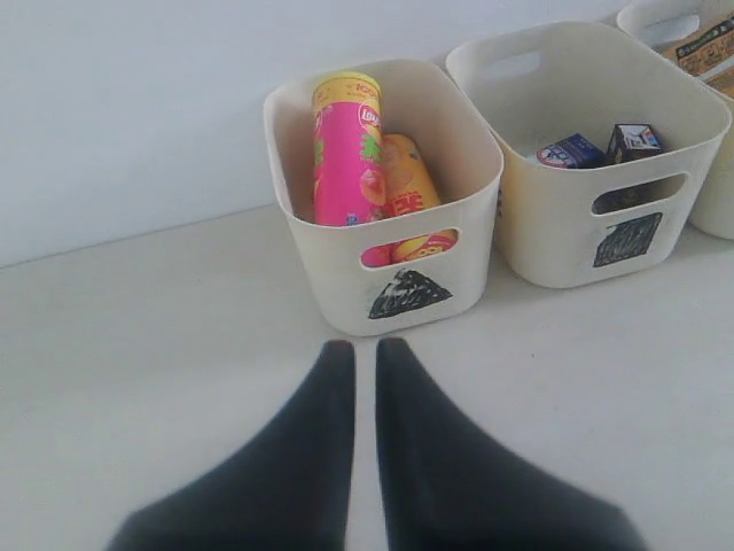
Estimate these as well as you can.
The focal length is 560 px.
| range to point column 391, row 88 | 0.588 m |
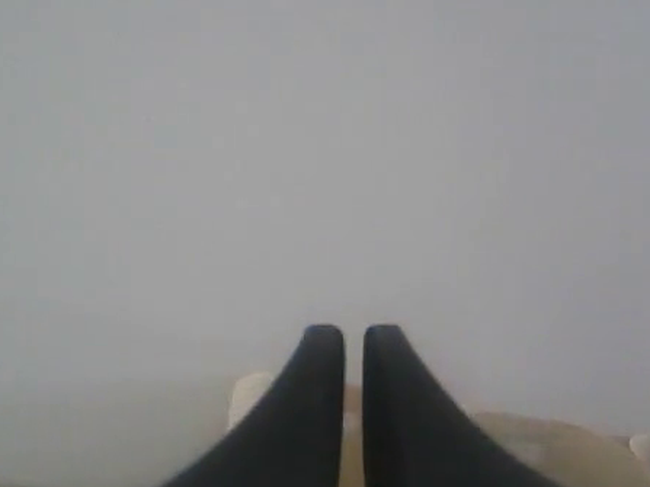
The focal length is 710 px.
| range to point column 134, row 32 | 0.532 m |
